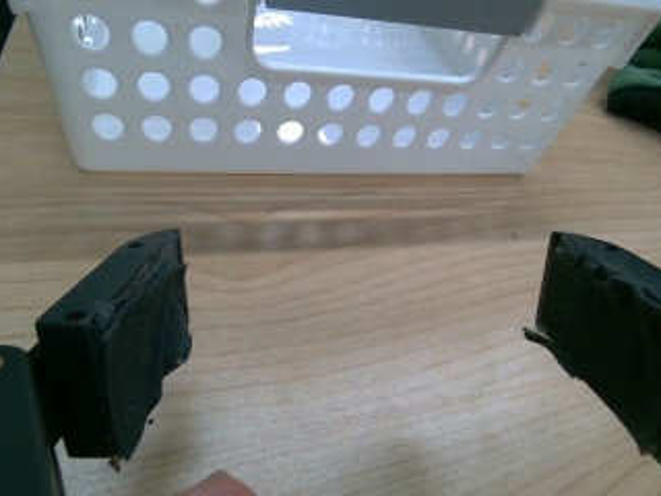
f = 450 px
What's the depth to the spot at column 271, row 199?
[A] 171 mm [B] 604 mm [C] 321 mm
A
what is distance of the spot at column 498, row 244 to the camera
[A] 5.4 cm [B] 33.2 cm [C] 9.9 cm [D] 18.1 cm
D
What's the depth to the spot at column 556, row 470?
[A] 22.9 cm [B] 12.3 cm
B
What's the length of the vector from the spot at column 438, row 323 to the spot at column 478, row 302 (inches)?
0.8 in
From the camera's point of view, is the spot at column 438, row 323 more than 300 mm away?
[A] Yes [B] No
B
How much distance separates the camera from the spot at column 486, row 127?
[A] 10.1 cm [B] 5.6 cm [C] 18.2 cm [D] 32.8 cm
C
